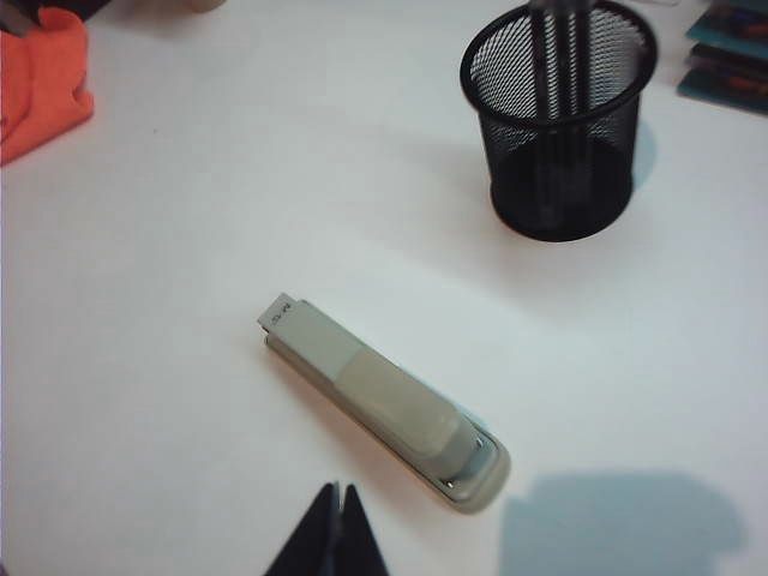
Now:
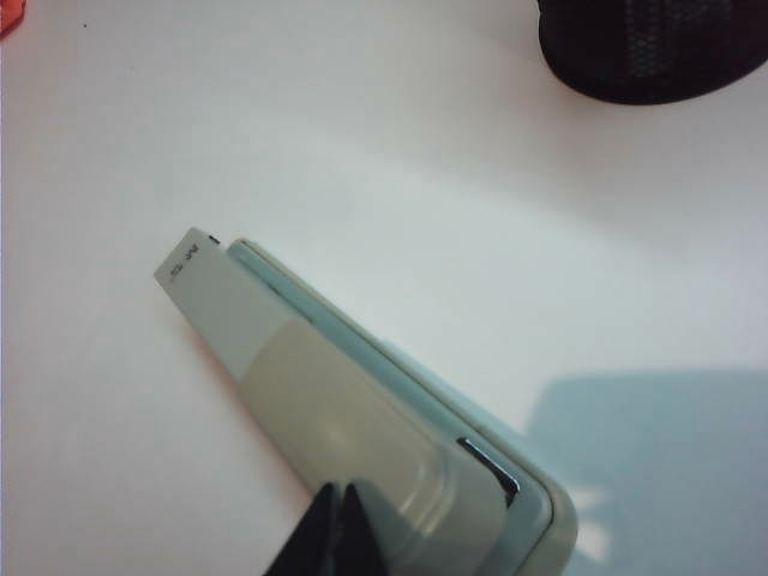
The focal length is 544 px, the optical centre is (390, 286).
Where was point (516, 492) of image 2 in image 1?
[480, 446]
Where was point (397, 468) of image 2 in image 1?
[434, 412]
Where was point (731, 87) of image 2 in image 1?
[591, 236]
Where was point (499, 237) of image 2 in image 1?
[469, 308]
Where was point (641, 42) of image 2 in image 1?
[546, 211]
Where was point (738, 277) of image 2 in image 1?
[590, 336]
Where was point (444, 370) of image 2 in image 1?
[438, 382]
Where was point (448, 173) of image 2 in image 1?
[438, 269]
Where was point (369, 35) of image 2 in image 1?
[385, 176]
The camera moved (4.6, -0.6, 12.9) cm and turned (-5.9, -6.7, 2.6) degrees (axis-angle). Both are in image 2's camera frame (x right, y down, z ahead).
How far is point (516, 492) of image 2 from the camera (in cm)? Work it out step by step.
Same point in image 1: (480, 446)
Lens distortion: small
Corrected for the turn = (480, 446) rotated by (5.9, 6.7, -2.6) degrees = (550, 384)
Disparity in y = 384 − 492 = -108 px
Pixels from centre = 384 − 286 = 98 px
Depth = (focal length × move down − pixels from centre × move ahead) / disparity = (544 × (-0.6) − 98 × 12.9) / (-108) = (-326.4 − 1264.2) / (-108) = -1590.6 / (-108) = 14.7 cm
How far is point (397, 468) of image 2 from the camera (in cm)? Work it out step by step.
Same point in image 1: (434, 412)
Lens distortion: small
Corrected for the turn = (434, 412) rotated by (5.9, 6.7, -2.6) degrees = (502, 352)
Disparity in y = 352 − 468 = -116 px
Pixels from centre = 352 − 286 = 66 px
Depth = (focal length × move down − pixels from centre × move ahead) / disparity = (544 × (-0.6) − 66 × 12.9) / (-116) = (-326.4 − 851.4) / (-116) = -1177.8 / (-116) = 10.2 cm
